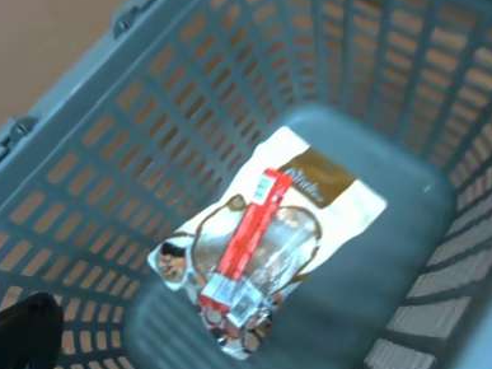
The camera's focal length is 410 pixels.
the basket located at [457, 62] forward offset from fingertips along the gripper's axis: 25 cm
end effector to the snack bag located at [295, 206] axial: 31 cm
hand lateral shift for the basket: right: 14 cm
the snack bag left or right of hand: right
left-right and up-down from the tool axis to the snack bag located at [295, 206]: right: 2 cm, down: 16 cm
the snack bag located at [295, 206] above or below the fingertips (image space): above
